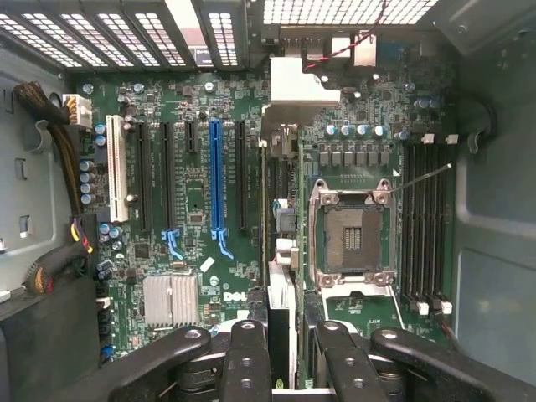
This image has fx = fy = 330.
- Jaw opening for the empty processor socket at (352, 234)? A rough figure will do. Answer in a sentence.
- From the image, the width of the empty processor socket at (352, 234) is estimated at 49 mm.
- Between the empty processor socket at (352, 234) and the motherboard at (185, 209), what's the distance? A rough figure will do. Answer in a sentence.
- The segment joining the empty processor socket at (352, 234) and the motherboard at (185, 209) has a length of 145 mm.
